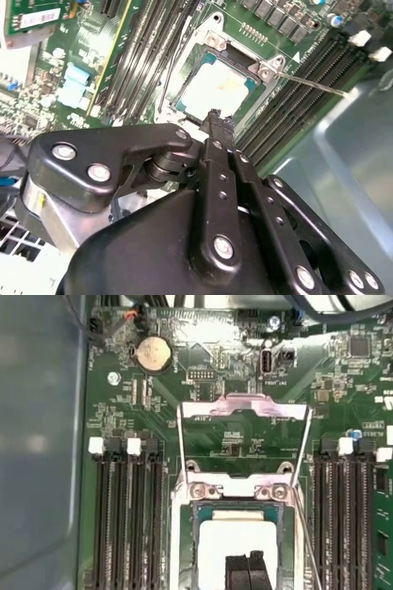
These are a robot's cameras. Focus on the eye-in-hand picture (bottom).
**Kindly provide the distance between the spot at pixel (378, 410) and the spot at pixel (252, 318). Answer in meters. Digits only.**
0.092

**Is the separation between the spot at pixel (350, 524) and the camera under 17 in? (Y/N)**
Y

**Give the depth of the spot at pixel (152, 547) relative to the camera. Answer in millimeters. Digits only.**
216

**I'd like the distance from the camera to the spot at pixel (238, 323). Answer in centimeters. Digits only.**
22.0

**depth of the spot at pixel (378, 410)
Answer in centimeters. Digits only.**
21.3

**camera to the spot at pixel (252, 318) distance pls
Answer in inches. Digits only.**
8.6

